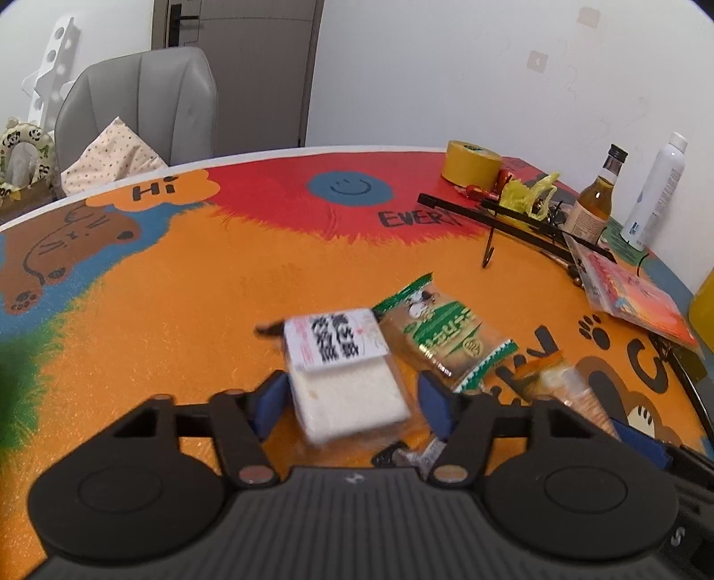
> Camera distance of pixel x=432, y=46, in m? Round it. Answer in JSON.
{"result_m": 0.83}
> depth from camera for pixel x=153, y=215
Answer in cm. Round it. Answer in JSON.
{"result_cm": 27}
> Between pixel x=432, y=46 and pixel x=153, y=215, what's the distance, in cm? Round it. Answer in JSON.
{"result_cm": 103}
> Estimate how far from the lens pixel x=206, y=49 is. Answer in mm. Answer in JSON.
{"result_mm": 1186}
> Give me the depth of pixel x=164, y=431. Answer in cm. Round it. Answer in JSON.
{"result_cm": 7}
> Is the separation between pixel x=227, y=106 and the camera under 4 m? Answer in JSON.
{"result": true}
